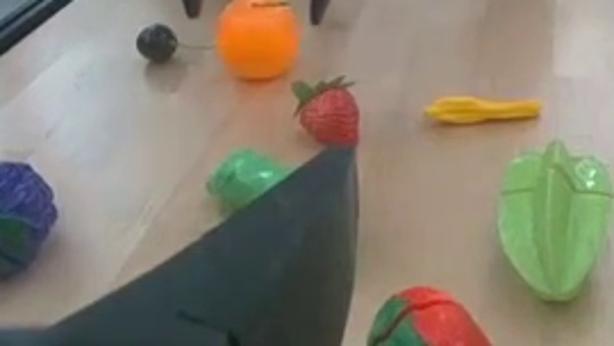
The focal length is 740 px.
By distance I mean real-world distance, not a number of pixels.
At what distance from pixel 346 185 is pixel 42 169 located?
0.364m

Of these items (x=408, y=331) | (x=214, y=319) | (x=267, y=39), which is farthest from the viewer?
(x=267, y=39)

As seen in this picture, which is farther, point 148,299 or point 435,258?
point 435,258

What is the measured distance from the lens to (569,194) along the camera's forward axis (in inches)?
12.09

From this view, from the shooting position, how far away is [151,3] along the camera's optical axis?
0.585m

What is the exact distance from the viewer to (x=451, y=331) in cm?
26.0

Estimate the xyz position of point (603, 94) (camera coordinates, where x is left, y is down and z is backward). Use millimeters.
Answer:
(-180, -47, -427)

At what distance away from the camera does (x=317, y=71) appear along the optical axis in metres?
0.480

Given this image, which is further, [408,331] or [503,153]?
[503,153]

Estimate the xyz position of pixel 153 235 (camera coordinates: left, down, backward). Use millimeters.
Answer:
(71, 28, -375)

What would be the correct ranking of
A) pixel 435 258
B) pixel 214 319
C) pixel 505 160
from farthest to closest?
pixel 505 160, pixel 435 258, pixel 214 319

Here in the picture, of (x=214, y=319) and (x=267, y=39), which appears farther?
(x=267, y=39)

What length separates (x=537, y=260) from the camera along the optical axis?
300 millimetres

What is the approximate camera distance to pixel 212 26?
543 millimetres

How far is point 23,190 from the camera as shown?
1.151ft

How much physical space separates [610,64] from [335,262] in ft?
1.365

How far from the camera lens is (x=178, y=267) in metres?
0.074

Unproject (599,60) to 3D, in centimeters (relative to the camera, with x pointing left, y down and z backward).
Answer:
(-18.9, -7.2, -45.5)

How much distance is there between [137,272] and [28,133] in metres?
0.148

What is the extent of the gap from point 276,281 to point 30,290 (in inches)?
12.29

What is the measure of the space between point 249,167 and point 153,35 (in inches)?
6.97

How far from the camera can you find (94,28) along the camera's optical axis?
0.561 meters

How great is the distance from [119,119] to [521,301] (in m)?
0.262
